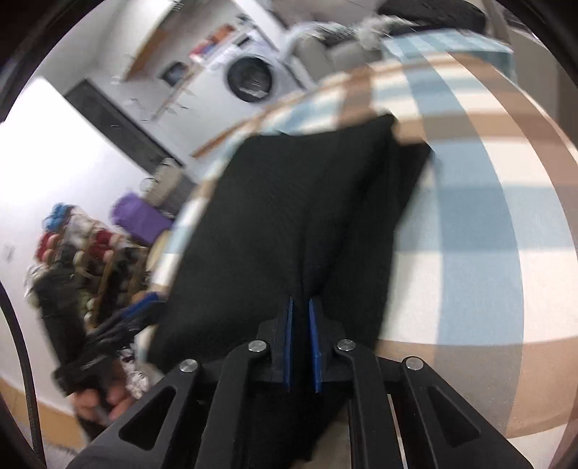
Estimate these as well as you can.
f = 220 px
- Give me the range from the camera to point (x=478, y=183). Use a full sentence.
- Relative to the camera, point (x=478, y=183) sits at a depth of 0.135 m.
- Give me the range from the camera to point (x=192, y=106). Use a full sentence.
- Relative to the camera, point (x=192, y=106) sits at a depth of 1.852 m.
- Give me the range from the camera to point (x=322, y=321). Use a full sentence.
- Relative to the camera, point (x=322, y=321) sits at a depth of 0.096 m.
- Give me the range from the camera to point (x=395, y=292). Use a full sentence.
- Relative to the camera, point (x=395, y=292) sits at a depth of 0.139 m.
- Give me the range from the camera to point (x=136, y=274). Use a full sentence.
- Relative to the camera, point (x=136, y=274) sits at a depth of 1.179 m.
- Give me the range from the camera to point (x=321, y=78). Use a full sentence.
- Relative to the camera, point (x=321, y=78) sits at a depth of 1.256 m.
